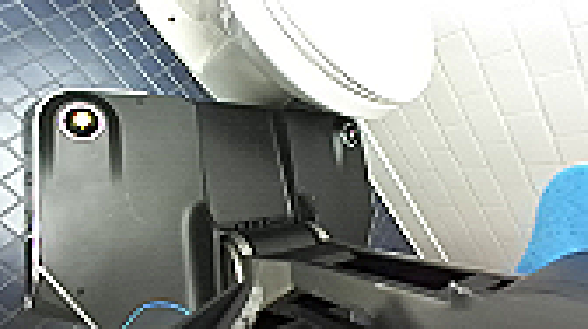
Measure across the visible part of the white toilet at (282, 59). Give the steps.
Actual span ≈ 59.4 cm
Edges: (180, 59), (432, 59)
Span in the image = 432 - 180 = 252 px
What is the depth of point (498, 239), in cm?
100.9
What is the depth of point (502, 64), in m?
0.666
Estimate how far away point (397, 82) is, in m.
0.559
